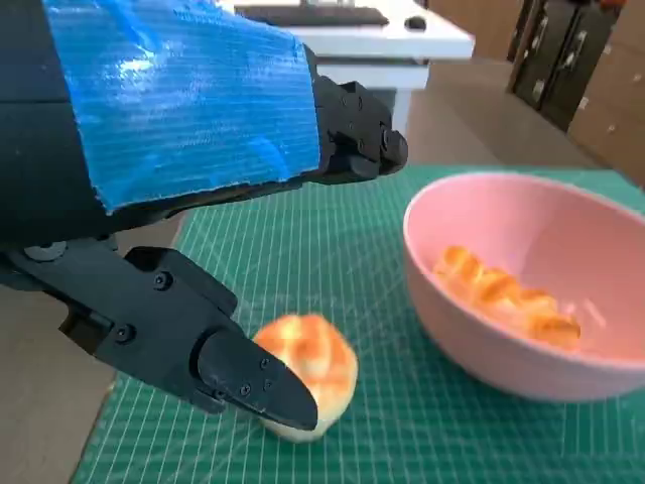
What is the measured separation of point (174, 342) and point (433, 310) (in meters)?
0.189

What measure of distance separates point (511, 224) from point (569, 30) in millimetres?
2703

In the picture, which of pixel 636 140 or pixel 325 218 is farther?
pixel 636 140

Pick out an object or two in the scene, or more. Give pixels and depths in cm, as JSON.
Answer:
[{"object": "bun", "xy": [307, 368], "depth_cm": 23.0}, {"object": "bowl", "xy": [504, 344], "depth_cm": 20.9}]

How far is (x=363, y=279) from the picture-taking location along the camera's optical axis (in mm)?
365

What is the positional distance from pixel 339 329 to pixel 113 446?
17.1 centimetres

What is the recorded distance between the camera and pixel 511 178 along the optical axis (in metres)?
0.337

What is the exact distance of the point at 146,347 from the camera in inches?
3.09

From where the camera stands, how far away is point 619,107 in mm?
1998

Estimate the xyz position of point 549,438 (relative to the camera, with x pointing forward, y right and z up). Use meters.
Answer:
(0.255, 0.149, -0.126)

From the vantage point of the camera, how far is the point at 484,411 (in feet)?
0.878

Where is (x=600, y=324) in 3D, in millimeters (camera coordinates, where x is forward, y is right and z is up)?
(289, 206, -59)

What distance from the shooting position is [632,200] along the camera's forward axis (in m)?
0.508

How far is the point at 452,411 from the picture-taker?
266 millimetres

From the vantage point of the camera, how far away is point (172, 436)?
0.243 m

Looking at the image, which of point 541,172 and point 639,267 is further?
point 541,172

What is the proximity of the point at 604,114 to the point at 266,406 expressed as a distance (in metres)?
2.612

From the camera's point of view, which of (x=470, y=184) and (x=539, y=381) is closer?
(x=539, y=381)
